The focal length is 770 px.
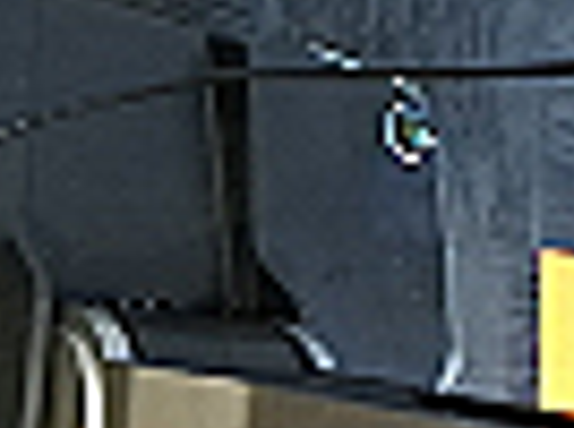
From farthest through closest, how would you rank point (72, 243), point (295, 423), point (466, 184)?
point (466, 184) > point (72, 243) > point (295, 423)

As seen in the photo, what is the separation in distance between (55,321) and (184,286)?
154 millimetres

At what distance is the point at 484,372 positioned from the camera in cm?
124.8

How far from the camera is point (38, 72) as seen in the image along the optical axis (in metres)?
0.541

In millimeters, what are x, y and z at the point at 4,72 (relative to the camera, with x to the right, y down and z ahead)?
(-184, -94, 481)

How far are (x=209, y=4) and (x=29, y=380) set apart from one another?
0.647 metres

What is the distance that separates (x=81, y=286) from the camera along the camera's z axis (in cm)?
51.3

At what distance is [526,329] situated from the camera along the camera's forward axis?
4.352 ft

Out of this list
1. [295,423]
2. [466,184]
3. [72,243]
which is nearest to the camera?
[295,423]

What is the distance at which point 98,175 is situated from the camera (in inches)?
21.61

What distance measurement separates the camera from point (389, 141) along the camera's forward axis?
72.3cm

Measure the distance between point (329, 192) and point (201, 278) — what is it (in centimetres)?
14.2

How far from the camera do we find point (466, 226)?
1242mm

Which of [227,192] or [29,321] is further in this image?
[227,192]

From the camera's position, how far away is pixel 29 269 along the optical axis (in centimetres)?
43.0

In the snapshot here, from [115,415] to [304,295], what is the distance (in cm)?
26.7

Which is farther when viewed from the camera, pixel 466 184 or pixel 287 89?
pixel 466 184

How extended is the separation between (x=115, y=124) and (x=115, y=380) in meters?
0.254

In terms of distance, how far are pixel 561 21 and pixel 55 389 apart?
1257 mm

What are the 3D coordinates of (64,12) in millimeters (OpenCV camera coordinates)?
(-170, -156, 573)

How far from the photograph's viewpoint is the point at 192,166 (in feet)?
2.015

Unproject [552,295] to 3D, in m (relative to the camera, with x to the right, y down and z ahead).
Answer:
(0.419, 0.134, 1.376)

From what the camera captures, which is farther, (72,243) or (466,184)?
(466,184)
